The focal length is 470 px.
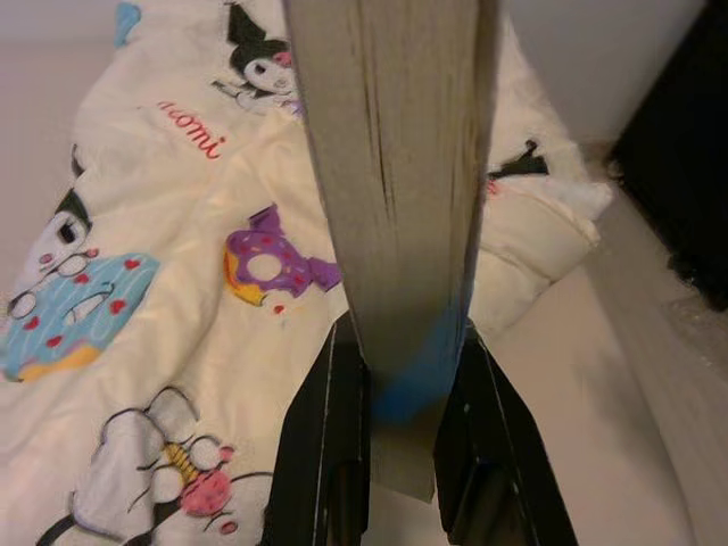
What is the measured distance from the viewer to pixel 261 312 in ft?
1.250

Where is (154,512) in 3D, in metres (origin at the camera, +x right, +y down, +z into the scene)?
(-0.134, 0.147, 0.289)

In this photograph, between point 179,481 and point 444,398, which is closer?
point 444,398

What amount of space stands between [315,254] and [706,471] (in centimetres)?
87.1

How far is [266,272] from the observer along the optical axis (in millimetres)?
404

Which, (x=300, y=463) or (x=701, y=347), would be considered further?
(x=701, y=347)

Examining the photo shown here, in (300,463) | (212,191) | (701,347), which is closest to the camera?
(300,463)

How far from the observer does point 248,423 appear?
0.329m

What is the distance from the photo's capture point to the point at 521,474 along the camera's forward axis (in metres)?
0.064

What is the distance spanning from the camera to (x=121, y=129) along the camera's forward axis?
20.97 inches

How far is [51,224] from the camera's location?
17.92 inches

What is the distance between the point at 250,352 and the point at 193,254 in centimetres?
9.6

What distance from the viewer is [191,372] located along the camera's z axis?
1.097 ft

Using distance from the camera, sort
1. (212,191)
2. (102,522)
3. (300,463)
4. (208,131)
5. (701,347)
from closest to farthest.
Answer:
(300,463) < (102,522) < (212,191) < (208,131) < (701,347)

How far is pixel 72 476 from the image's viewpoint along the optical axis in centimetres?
27.2

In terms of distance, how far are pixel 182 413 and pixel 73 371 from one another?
0.128 metres

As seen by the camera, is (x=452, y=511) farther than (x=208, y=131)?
No

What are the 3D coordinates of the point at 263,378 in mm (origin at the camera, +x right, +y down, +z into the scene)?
(-79, 77, 349)

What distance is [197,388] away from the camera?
330 mm

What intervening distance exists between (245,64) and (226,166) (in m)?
0.302

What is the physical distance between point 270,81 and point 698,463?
995 mm

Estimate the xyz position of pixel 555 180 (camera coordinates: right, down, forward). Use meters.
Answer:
(0.210, -0.107, 0.525)

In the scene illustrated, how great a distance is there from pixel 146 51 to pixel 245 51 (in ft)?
0.448
